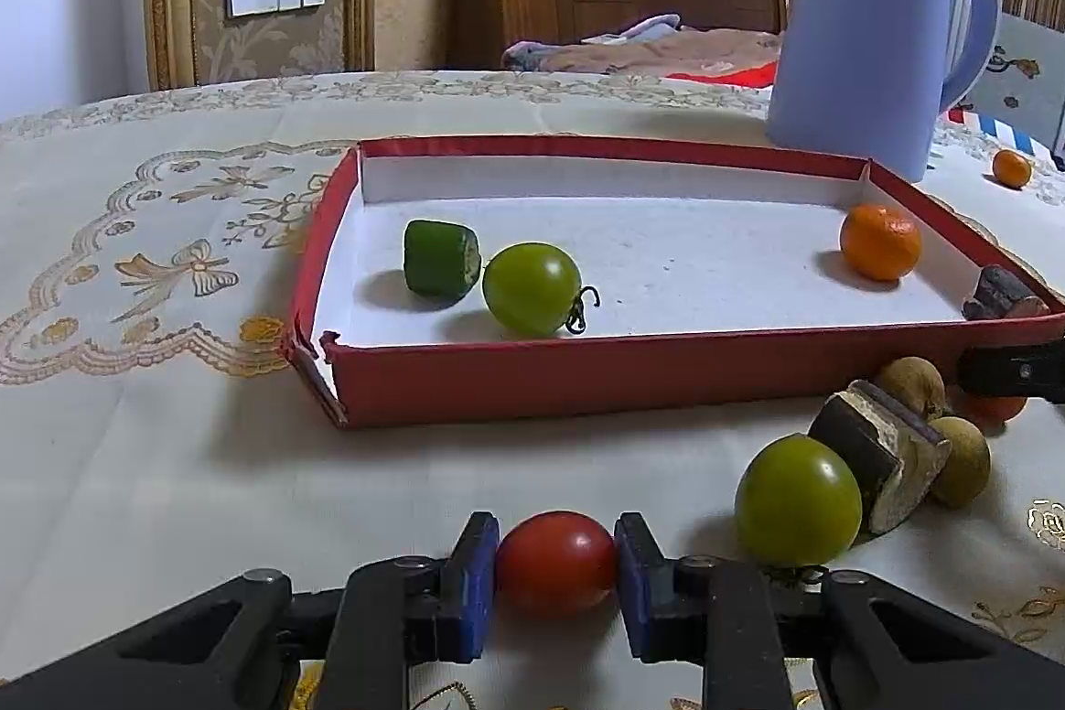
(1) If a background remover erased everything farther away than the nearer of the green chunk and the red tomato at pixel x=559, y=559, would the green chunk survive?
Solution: no
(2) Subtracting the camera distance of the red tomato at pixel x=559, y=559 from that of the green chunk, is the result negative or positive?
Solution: positive
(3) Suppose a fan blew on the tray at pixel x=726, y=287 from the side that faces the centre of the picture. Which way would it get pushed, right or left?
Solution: right
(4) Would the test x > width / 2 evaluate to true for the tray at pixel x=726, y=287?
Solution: yes
